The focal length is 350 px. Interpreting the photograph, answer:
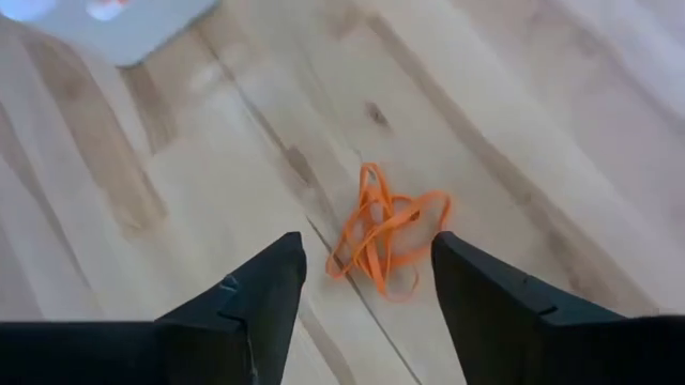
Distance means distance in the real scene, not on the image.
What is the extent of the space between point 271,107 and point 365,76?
2.95 inches

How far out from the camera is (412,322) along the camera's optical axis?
0.229 m

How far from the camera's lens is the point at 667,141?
0.217 m

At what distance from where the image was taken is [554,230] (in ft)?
0.726

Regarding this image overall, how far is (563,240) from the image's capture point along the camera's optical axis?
220 millimetres

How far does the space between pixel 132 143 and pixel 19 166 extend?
0.365ft

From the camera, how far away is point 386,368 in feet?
0.747

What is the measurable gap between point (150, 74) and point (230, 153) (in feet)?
0.343

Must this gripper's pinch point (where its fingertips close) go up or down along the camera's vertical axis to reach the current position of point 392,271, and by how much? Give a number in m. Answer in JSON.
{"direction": "down", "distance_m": 0.035}

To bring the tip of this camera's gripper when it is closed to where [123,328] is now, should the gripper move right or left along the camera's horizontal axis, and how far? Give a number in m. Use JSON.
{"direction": "left", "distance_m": 0.033}

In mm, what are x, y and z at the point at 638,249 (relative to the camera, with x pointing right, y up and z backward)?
(182, -35, -212)

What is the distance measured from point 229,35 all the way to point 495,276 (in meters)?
0.282

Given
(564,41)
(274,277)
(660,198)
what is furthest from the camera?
(564,41)

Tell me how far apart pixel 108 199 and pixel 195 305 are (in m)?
0.272

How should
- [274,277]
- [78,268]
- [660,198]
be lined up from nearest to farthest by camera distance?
[274,277], [660,198], [78,268]

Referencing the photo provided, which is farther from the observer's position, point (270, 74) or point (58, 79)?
point (58, 79)

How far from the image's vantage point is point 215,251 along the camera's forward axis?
0.259m

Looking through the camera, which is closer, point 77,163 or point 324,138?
point 324,138

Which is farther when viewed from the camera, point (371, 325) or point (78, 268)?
point (78, 268)

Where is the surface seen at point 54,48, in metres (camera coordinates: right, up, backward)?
(-0.259, 0.130, -0.312)

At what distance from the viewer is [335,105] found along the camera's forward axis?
25.8 centimetres

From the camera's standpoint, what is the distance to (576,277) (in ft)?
0.707

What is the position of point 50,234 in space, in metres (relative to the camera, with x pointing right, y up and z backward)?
(-0.240, -0.035, -0.286)

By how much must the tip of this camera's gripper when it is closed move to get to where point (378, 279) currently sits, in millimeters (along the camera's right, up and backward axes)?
(15, -40, -125)

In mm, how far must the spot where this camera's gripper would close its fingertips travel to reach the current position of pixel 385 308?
139

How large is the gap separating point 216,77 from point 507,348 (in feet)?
0.910

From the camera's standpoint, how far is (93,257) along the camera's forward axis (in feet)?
0.906
